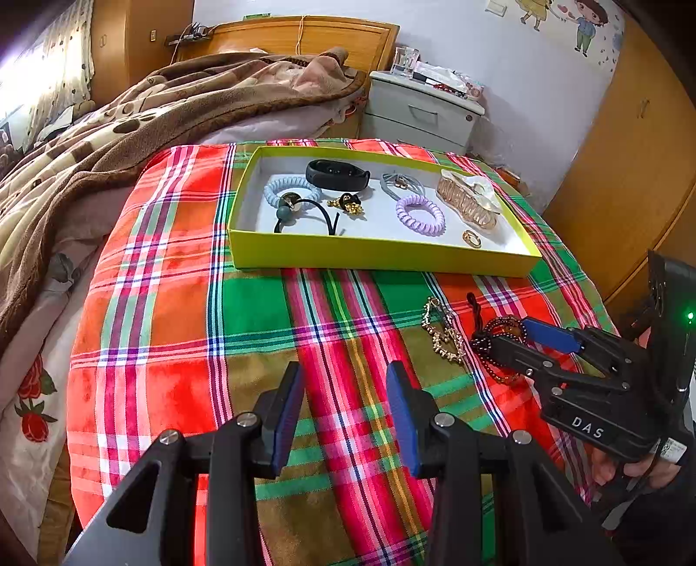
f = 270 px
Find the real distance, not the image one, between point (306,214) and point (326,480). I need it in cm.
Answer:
~20.1 cm
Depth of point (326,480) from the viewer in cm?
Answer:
~11.3 cm
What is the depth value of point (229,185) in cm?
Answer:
~23.9 cm
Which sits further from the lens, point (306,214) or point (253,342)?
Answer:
Point (306,214)
